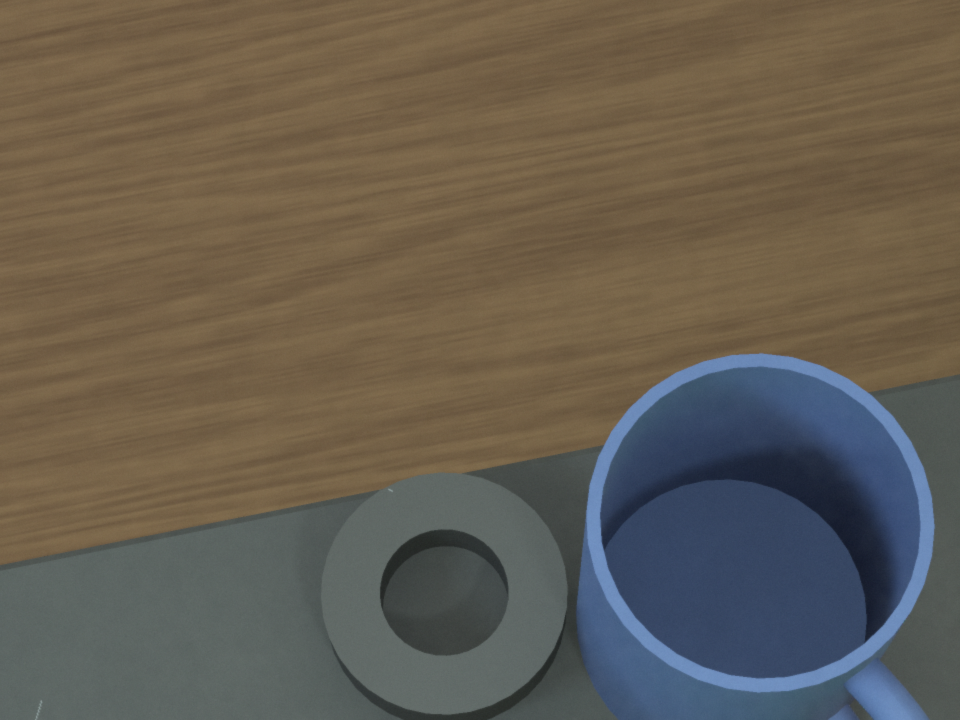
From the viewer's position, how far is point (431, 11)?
164.2cm

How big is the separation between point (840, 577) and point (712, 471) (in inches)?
1.66

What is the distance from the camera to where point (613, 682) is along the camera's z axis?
709 mm

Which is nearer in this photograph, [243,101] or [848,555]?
[848,555]

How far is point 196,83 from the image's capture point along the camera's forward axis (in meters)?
1.63

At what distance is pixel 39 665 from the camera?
0.75 metres

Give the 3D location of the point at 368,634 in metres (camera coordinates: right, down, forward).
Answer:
(-0.028, 0.068, 0.732)

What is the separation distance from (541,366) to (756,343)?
11.6 centimetres

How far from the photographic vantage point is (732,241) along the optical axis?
5.258ft

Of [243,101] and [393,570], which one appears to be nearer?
[393,570]

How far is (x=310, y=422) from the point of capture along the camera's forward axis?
1.58 metres

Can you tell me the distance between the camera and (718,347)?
1.59 metres

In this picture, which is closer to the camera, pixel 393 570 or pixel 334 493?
pixel 393 570

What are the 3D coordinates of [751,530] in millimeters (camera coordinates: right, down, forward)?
(69, 43, 754)

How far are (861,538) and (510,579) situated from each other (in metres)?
0.09

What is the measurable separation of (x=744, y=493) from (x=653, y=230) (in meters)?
0.85

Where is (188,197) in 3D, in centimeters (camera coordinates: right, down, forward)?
(-15.9, -8.8, 161.3)

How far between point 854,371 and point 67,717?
893 millimetres

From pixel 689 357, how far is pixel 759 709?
929 mm

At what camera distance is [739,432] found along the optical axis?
2.339 ft

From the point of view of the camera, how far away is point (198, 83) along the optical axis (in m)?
1.63
